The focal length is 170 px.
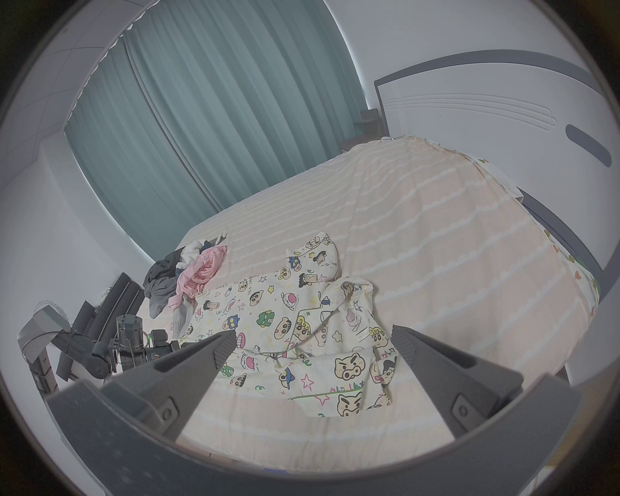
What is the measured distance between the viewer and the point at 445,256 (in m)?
0.28

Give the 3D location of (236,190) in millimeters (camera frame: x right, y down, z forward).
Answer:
(-728, -579, 1534)

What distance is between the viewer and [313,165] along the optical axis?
1465mm

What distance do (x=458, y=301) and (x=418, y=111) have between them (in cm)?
93.3

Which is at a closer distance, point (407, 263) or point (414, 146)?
point (407, 263)

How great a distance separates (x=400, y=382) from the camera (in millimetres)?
202

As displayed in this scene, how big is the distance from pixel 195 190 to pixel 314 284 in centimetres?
173.6

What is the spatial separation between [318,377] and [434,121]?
1025 mm

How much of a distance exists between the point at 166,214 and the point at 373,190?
7.266 feet

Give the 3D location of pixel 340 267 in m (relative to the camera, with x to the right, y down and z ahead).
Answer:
(0.077, 0.049, 0.422)

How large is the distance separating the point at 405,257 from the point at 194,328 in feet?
2.07

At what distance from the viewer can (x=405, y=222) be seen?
38.9 centimetres

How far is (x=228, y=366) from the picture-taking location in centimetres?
31.2

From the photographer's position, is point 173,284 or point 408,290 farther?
point 173,284

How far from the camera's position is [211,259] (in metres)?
0.66

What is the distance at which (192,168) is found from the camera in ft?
4.36

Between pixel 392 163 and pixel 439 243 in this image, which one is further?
pixel 392 163

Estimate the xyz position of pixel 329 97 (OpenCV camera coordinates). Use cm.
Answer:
(16.5, -127.4, 110.6)

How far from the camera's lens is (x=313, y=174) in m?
1.06

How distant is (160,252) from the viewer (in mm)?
1965

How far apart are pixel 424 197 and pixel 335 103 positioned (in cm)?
136.0

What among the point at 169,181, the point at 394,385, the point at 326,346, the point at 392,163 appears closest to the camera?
the point at 394,385

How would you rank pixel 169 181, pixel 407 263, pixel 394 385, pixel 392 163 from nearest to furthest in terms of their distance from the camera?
pixel 394 385 < pixel 407 263 < pixel 392 163 < pixel 169 181
